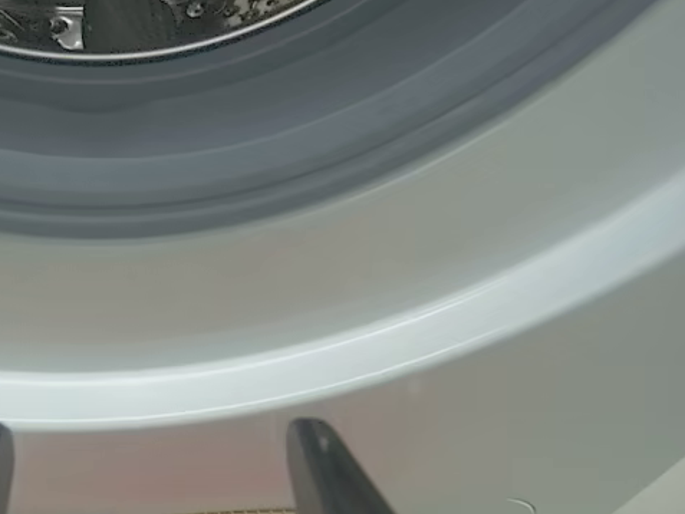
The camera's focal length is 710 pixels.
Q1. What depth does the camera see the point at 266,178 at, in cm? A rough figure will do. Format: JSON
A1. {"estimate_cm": 20}

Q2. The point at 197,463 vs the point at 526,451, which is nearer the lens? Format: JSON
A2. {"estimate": "point at 197,463"}

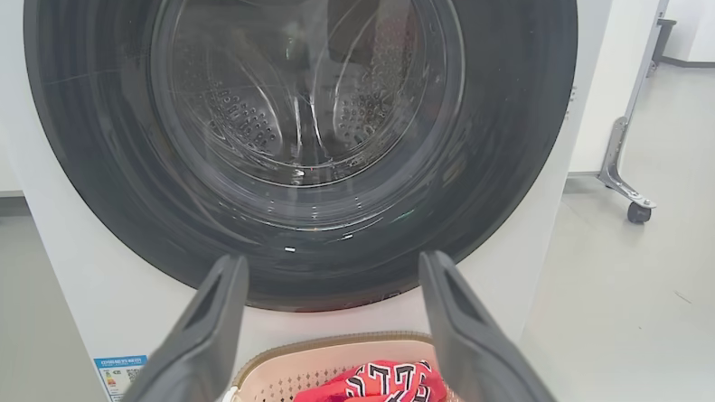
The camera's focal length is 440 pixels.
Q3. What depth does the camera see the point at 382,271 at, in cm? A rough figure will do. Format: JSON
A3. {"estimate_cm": 47}

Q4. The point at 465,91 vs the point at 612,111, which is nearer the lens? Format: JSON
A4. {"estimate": "point at 465,91"}

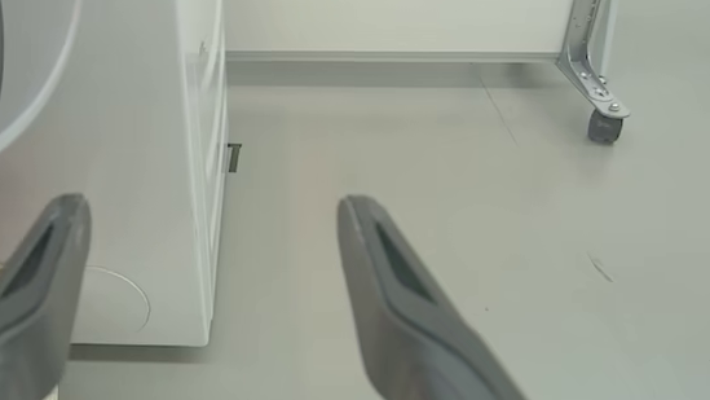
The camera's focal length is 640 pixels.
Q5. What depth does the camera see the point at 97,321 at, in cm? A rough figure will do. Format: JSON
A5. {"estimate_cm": 57}

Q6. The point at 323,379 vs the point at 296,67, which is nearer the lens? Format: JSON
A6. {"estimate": "point at 323,379"}

